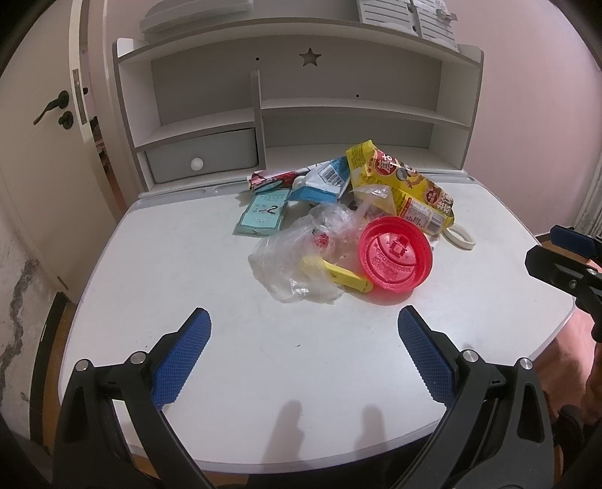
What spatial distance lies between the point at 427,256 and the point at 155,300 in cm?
29.9

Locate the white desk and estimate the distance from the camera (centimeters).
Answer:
[196, 271], 24.6 centimeters

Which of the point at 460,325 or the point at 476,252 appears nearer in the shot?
the point at 460,325

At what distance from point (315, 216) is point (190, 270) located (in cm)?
15.6

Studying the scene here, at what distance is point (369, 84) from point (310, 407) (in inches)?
23.72

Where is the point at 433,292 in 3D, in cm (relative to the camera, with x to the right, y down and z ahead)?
(14.4, 5.2, 22.0)

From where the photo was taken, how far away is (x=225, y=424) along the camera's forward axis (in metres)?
0.13

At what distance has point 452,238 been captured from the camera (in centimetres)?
27.5

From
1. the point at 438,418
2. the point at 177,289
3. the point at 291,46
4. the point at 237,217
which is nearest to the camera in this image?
the point at 438,418

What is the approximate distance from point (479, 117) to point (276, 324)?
0.89 metres

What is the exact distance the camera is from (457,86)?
37.3cm

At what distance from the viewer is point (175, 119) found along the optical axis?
0.42 m

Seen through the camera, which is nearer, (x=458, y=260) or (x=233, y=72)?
(x=458, y=260)

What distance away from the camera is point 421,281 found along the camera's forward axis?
0.691 feet

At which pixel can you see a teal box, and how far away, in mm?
[263,217], 297 mm

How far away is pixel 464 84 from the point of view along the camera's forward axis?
0.35m

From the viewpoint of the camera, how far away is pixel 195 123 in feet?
1.25

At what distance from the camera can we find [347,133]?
1.720 ft

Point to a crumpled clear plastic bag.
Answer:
(297, 260)

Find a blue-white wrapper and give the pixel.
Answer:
[323,184]

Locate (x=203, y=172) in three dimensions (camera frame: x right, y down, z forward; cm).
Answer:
(-19.3, -14.3, 41.4)
